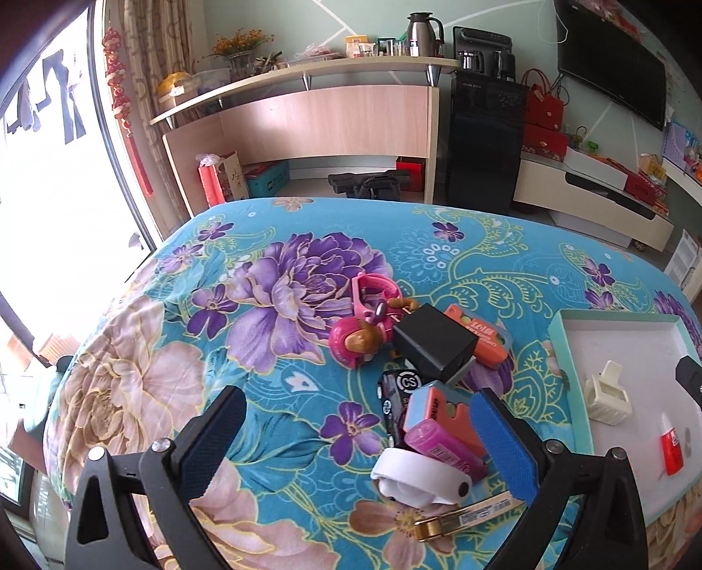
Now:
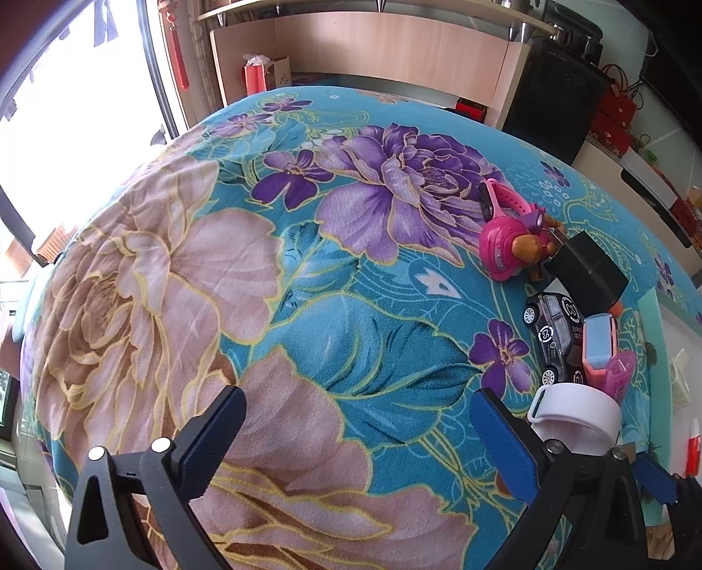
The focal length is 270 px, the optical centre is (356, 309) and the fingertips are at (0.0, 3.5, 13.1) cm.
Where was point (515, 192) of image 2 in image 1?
[387, 276]
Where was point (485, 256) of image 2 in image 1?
[335, 354]
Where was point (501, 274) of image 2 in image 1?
[349, 365]
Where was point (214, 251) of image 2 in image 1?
[167, 375]
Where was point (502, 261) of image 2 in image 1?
[342, 357]
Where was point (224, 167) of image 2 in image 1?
[167, 308]
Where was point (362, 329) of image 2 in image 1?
[248, 421]
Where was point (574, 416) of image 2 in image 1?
[388, 475]
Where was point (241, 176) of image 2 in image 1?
[179, 314]
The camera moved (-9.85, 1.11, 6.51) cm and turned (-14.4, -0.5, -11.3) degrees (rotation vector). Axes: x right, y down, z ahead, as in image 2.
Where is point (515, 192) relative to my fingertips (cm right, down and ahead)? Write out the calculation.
In image 1: (387, 276)
Lens distortion: too large to triangulate
Depth ≈ 19.3 cm
Right of the camera ≈ 14.1 cm
Down from the camera ≈ -10.4 cm
From the fingertips = (right, down, depth) - fingertips = (14.1, -10.4, 19.3) - (0.0, 3.5, 13.1) = (14.1, -13.9, 6.2) cm
Between the fingers? no
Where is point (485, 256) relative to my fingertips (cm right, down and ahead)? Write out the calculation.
In image 1: (335, 354)
Lens distortion: too large to triangulate
Depth ≈ 15.2 cm
Right of the camera ≈ 8.0 cm
Down from the camera ≈ -3.3 cm
From the fingertips = (right, down, depth) - fingertips = (8.0, -3.3, 15.2) - (0.0, 3.5, 13.1) = (8.0, -6.8, 2.1) cm
Between the fingers? no
